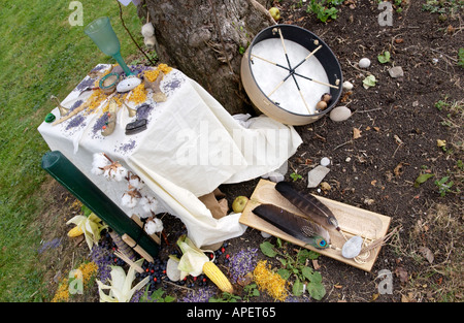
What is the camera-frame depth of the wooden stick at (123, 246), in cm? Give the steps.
Edges: (108, 232), (134, 260)
Real span parallel to the image plane ~ 30.5 cm
Span in the image = sqrt((134 - 108)**2 + (260 - 232)**2) = 38 px
Focal length ~ 290 px
Depth = focal length * real span / span in the image = 290 * 30.5 / 38 = 232.8 cm
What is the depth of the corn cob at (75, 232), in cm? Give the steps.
Edges: (68, 236), (81, 228)
Real span parallel to the image plane ~ 14.1 cm
Span in the image = sqrt((81 - 68)**2 + (236 - 228)**2) = 15 px
Depth = focal length * real span / span in the image = 290 * 14.1 / 15 = 272.6 cm
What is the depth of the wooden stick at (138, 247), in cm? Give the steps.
Edges: (122, 235), (153, 262)
Real span parallel to the image plane ~ 31.1 cm
Span in the image = sqrt((153 - 122)**2 + (262 - 235)**2) = 41 px
Depth = focal length * real span / span in the image = 290 * 31.1 / 41 = 220.0 cm
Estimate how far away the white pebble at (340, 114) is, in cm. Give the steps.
Edges: (329, 114), (352, 113)
Real span parallel to the image plane ~ 21.1 cm
Span in the image = sqrt((352 - 329)**2 + (114 - 113)**2) = 23 px
Depth = focal length * real span / span in the image = 290 * 21.1 / 23 = 266.0 cm
